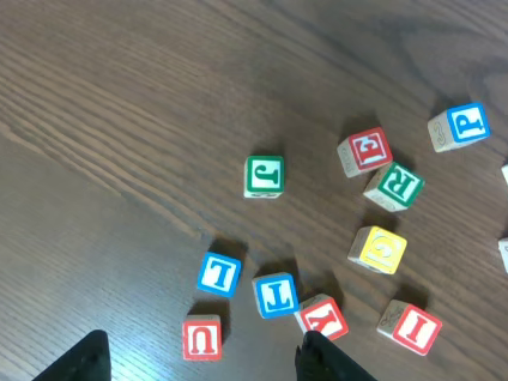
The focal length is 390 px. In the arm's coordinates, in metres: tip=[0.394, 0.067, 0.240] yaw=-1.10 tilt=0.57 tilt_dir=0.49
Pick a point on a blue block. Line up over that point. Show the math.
Blue block: at (219, 270)
Where the gripper would land: (202, 290)
Error right in the picture: about 0.014 m
Error up in the picture: about 0.016 m
Picture right, in the arm's axes = (cos(yaw), sin(yaw)) = (cos(-1.10), sin(-1.10)) = (0.454, -0.891)
Picture up, in the arm's axes = (-sin(yaw), cos(yaw)) = (0.891, 0.454)
Move = error right * picture right + error up * picture up = 0.014 * (0.454, -0.891) + 0.016 * (0.891, 0.454) = (0.021, -0.005) m
New position = tip + move = (0.394, 0.067) + (0.021, -0.005) = (0.415, 0.062) m
Distance to move = sqrt(0.021^2 + (-0.005)^2) = 0.022 m
Lined up before the move (within 0.02 m)? 0.022 >= 0.02, so no
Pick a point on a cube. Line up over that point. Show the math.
Cube: at (378, 251)
Where the gripper would land: (202, 290)
Error right in the picture: about 0.139 m
Error up in the picture: about 0.031 m
Picture right, in the arm's axes = (cos(yaw), sin(yaw)) = (cos(-1.10), sin(-1.10)) = (0.454, -0.891)
Picture up, in the arm's axes = (-sin(yaw), cos(yaw)) = (0.891, 0.454)
Move = error right * picture right + error up * picture up = 0.139 * (0.454, -0.891) + 0.031 * (0.891, 0.454) = (0.091, -0.110) m
New position = tip + move = (0.394, 0.067) + (0.091, -0.110) = (0.485, -0.043) m
Distance to move = sqrt(0.091^2 + (-0.110)^2) = 0.143 m
Lined up before the move (within 0.02 m)? 0.143 >= 0.02, so no
